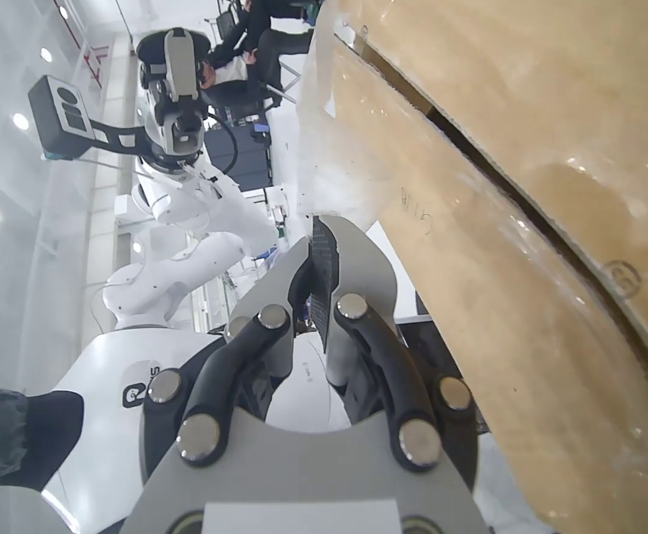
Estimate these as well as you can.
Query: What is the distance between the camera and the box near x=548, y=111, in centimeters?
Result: 8 cm.
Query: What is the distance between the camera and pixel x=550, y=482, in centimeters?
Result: 12 cm.
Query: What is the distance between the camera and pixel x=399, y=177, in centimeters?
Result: 17 cm.
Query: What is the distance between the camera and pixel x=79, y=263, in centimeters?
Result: 378 cm.
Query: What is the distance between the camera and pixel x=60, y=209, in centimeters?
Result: 368 cm.
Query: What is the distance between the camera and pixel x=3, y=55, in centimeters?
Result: 314 cm.
